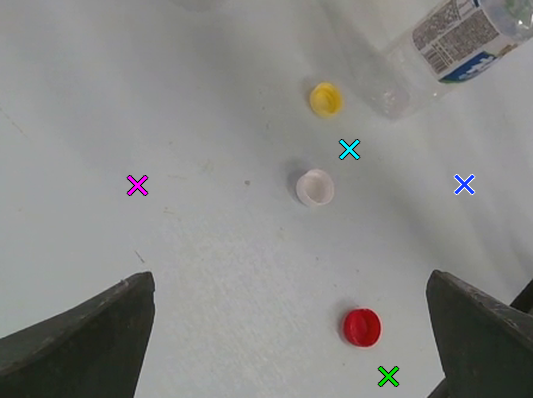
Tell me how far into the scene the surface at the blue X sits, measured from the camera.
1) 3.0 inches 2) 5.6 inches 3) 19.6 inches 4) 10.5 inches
3) 19.6 inches

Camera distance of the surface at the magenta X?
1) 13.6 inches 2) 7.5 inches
1) 13.6 inches

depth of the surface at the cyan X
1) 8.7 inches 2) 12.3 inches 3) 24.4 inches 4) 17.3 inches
4) 17.3 inches

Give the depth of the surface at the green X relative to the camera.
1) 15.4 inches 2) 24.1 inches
1) 15.4 inches

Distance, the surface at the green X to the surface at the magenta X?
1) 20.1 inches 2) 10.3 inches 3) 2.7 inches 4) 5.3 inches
2) 10.3 inches

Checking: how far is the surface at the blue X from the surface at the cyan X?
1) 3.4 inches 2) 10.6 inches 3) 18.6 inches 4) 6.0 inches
4) 6.0 inches

